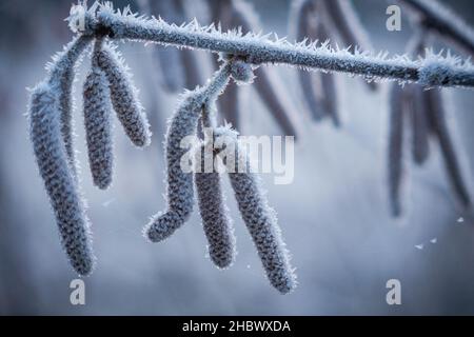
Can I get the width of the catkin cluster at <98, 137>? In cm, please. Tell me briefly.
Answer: It measures about 1.8 centimeters.
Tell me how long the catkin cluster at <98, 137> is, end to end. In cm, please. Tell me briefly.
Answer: Maybe 3.6 centimeters.
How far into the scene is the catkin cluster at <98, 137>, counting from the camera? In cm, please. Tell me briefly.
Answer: The camera is 14.3 centimeters from the catkin cluster at <98, 137>.
